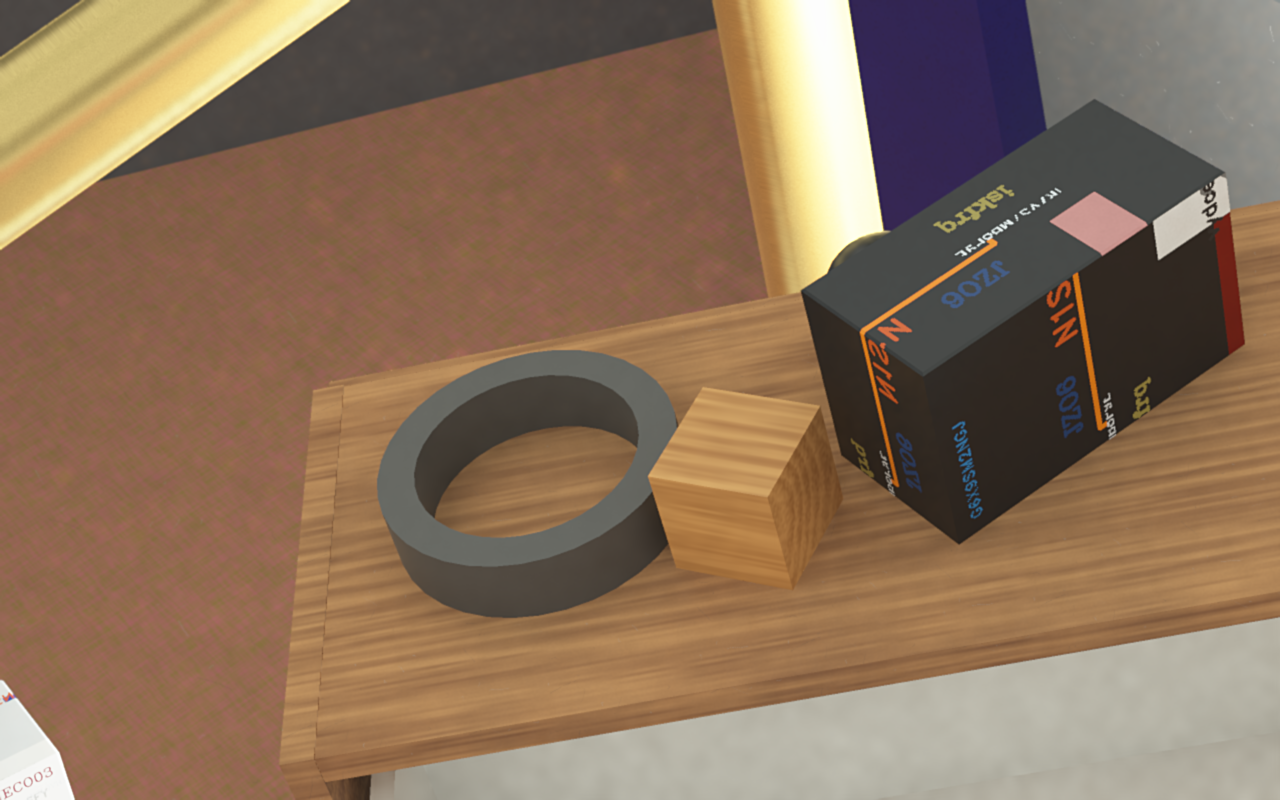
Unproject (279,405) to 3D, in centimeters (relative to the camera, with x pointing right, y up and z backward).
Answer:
(-40.7, -0.6, -321.8)

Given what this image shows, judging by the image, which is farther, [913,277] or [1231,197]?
[1231,197]

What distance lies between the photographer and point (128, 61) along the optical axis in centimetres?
110.2

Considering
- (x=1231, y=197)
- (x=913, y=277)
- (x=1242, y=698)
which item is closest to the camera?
(x=913, y=277)

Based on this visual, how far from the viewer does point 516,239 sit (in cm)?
334.6

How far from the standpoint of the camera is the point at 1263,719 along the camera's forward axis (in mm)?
958

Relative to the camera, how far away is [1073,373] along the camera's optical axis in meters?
0.885

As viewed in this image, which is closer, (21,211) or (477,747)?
(477,747)

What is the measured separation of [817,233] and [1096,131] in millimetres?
423

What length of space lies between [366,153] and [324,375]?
16.27 inches

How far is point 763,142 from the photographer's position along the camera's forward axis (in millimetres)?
1303

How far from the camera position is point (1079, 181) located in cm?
89.4

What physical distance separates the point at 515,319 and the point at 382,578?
2301 mm

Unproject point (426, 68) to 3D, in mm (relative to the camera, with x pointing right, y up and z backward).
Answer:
(-267, 415, -3569)

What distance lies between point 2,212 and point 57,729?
1.889 m

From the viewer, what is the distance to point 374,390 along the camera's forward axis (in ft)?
3.325

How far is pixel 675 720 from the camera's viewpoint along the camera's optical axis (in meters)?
0.880

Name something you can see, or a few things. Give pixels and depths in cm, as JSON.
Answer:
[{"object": "box", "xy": [1027, 317], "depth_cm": 86.0}]
